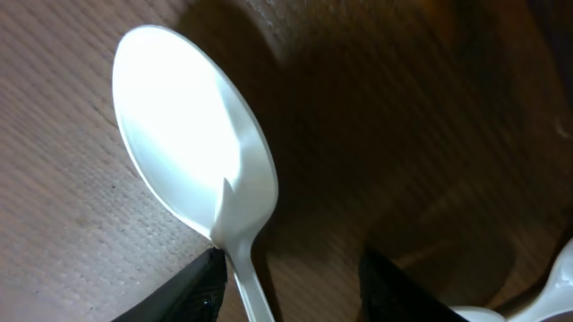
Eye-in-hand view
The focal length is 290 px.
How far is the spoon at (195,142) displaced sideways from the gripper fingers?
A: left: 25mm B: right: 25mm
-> A
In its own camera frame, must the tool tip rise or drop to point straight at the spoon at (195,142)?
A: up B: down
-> A
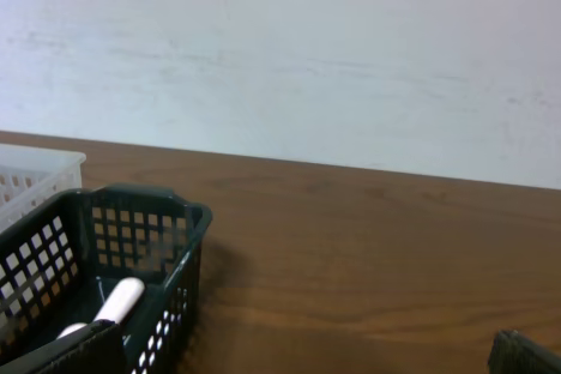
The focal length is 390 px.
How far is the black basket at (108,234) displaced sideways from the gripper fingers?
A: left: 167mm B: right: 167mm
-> A
